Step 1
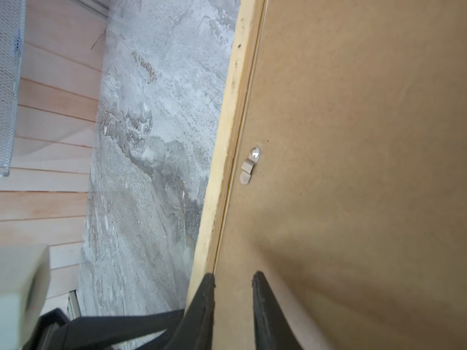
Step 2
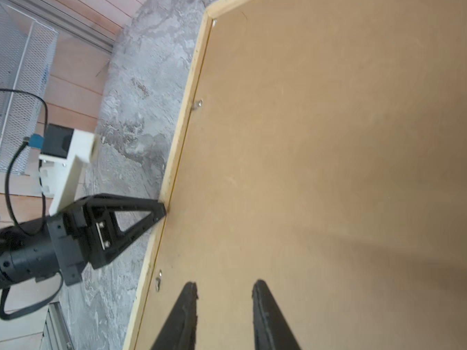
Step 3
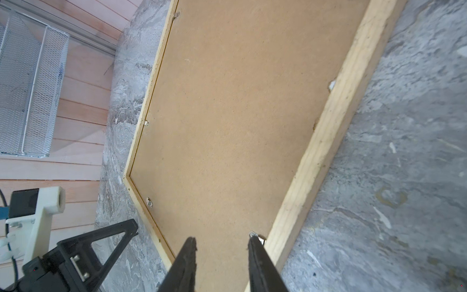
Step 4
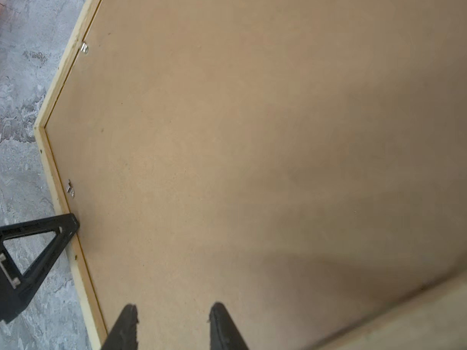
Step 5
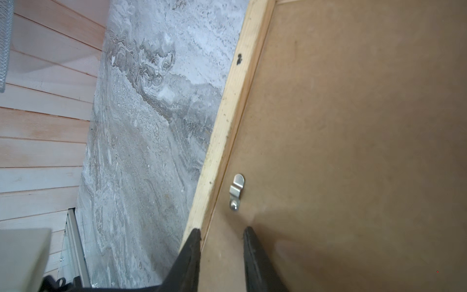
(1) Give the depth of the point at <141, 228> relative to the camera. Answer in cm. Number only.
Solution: 19.9
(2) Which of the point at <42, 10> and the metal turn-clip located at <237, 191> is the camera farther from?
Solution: point at <42, 10>
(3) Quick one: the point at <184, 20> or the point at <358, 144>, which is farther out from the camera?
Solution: point at <184, 20>
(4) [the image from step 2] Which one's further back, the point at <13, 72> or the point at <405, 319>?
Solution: point at <13, 72>
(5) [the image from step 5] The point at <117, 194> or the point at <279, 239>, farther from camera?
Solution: point at <117, 194>
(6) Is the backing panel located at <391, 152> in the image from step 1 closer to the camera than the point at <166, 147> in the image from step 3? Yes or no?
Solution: Yes
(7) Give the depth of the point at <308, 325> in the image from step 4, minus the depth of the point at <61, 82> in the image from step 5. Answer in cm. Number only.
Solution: -23.6
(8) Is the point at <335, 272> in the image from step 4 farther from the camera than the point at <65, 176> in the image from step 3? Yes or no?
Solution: No
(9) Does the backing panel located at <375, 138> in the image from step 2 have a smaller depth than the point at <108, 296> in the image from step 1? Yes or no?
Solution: Yes
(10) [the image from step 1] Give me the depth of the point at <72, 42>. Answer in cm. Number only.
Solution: 47.3
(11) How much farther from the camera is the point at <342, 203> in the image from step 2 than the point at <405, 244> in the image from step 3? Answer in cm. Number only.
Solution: 3.3
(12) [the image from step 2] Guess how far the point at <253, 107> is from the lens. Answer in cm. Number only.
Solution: 21.9
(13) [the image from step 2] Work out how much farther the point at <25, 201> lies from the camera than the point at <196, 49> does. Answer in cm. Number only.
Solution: 29.8
